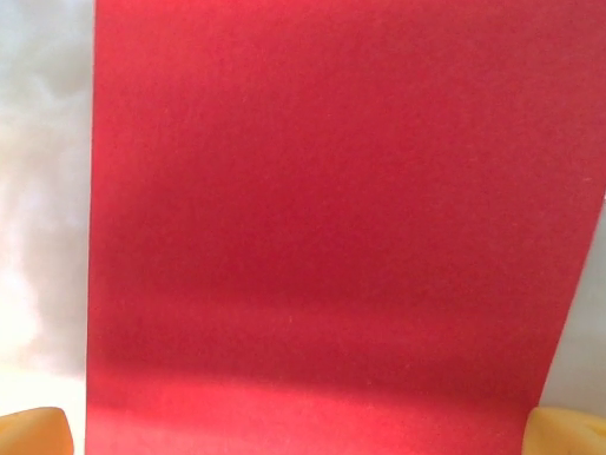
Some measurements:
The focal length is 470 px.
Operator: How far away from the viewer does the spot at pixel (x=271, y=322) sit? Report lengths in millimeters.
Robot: Somewhere near 97 mm.
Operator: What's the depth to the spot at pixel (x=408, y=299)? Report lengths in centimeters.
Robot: About 9.1 cm from the camera.
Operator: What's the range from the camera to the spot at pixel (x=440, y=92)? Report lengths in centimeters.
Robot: Roughly 8.4 cm from the viewpoint.
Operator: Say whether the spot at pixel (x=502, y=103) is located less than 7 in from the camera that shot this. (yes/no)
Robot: yes
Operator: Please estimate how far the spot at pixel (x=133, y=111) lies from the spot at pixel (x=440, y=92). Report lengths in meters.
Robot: Looks like 0.059 m.
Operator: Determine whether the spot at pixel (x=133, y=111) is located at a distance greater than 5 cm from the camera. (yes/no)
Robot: yes
